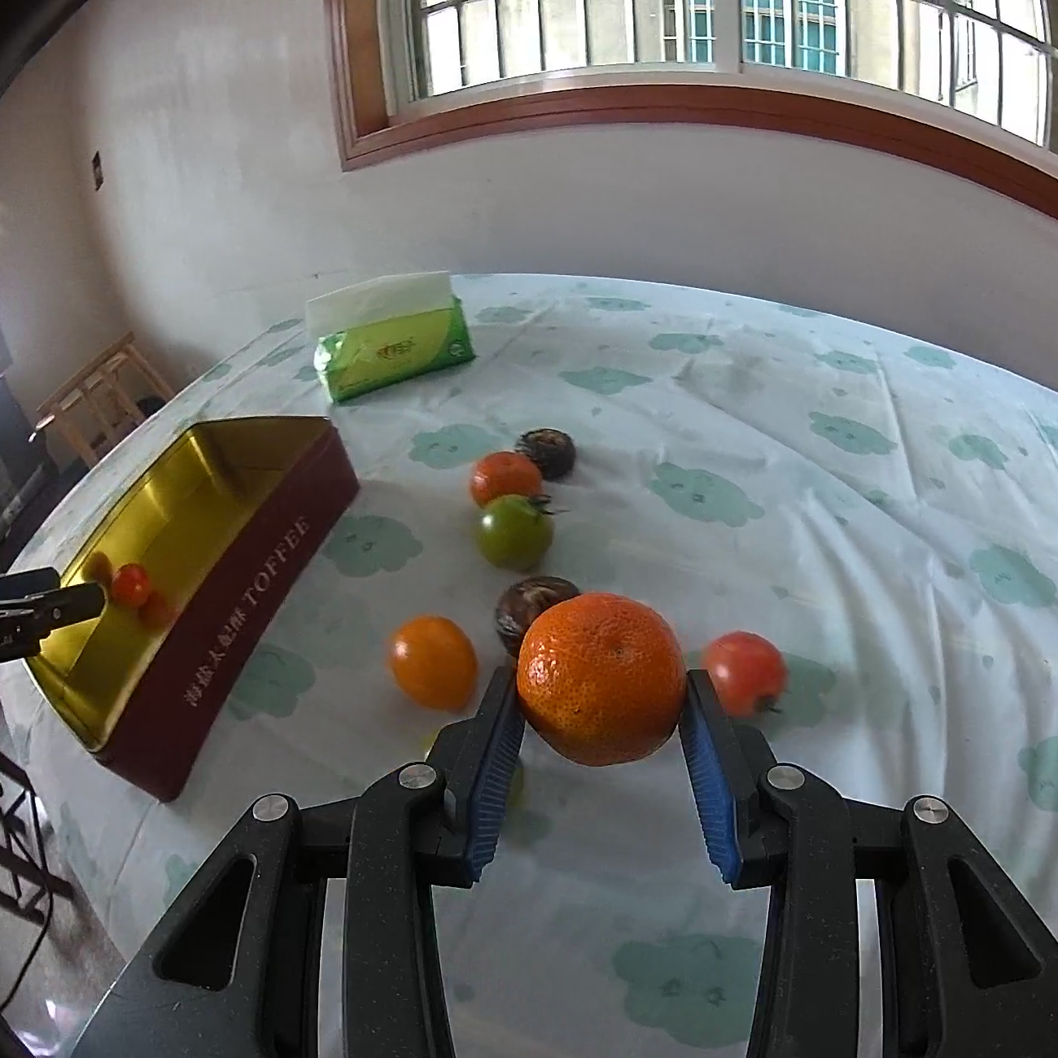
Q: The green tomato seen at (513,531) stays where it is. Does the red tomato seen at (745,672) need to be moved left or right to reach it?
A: left
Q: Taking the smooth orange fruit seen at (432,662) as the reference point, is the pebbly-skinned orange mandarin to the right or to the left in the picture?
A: right
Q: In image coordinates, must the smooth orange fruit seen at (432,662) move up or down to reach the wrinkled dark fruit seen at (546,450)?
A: up
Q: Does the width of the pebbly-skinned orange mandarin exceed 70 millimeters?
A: No.
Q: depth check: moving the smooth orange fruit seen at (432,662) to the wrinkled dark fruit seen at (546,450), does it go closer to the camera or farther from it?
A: farther
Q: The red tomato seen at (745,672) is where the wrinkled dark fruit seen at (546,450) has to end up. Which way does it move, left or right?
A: right
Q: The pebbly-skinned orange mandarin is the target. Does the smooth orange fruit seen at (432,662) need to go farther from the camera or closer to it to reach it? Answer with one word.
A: closer
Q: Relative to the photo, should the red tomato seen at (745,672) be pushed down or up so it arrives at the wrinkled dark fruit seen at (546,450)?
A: up
